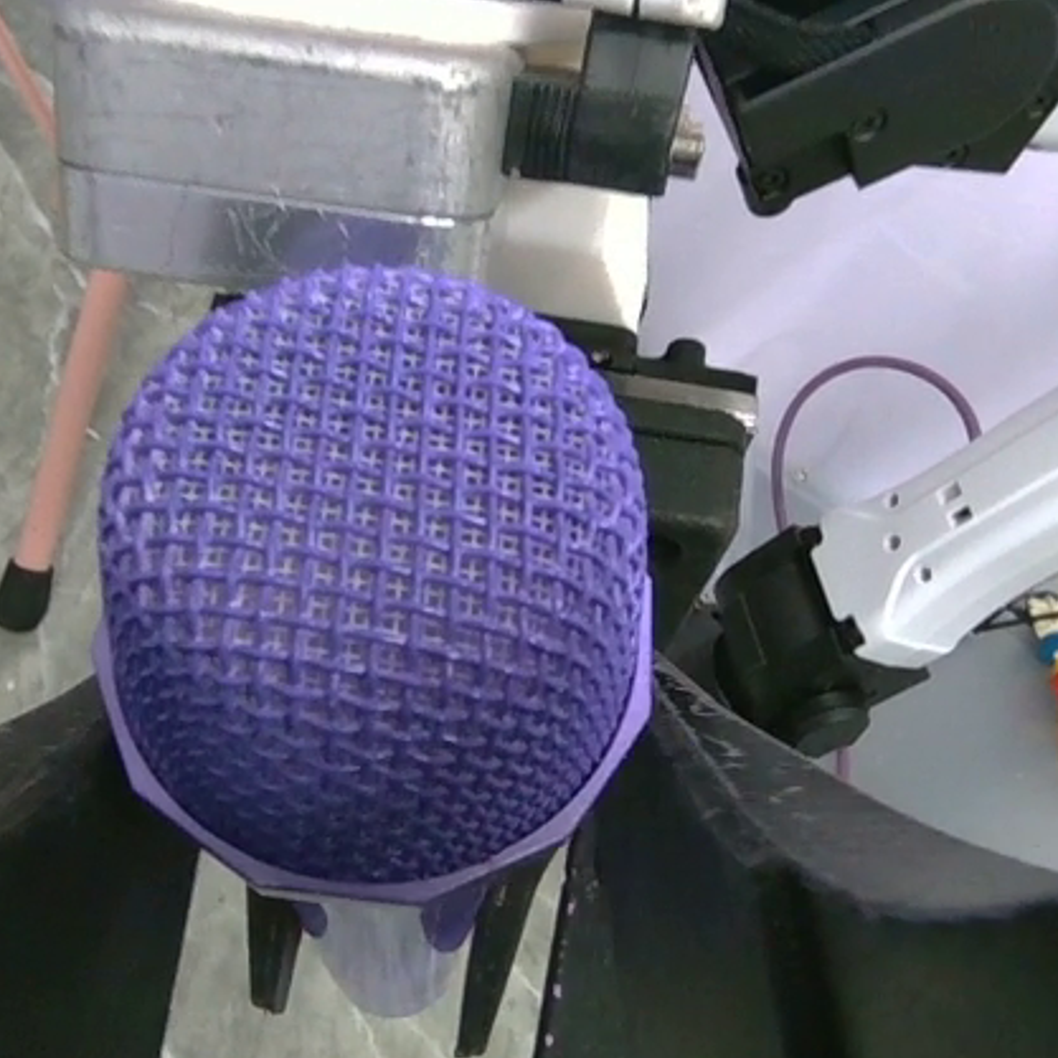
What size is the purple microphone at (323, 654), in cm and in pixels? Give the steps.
Physical size ≈ 4.8 cm
Edges: (167, 815), (597, 374)
Apparent size = √((597 - 167)² + (815 - 374)²) = 616 px
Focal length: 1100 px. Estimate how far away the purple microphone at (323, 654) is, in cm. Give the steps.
Depth = focal length · physical size / apparent size = 1100 · 4.8 / 616 = 8.6 cm
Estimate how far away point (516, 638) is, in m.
0.081
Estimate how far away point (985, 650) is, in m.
0.790
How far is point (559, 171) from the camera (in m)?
0.101
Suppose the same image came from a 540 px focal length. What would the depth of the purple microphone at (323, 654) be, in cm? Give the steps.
Depth = focal length · physical size / apparent size = 540 · 4.8 / 616 = 4.2 cm
